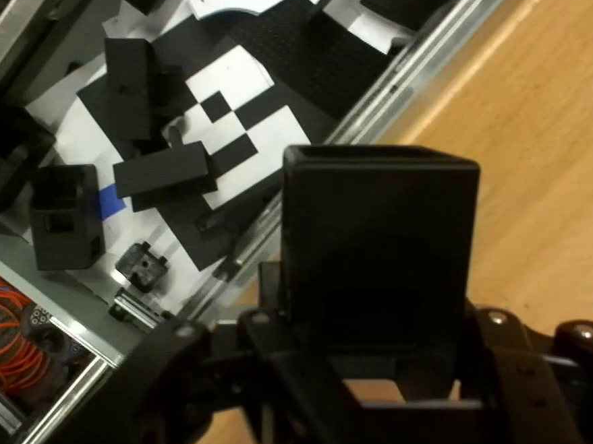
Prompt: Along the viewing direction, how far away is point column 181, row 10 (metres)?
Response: 0.403

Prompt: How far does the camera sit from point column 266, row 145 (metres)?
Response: 0.427

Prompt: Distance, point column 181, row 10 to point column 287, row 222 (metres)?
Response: 0.342

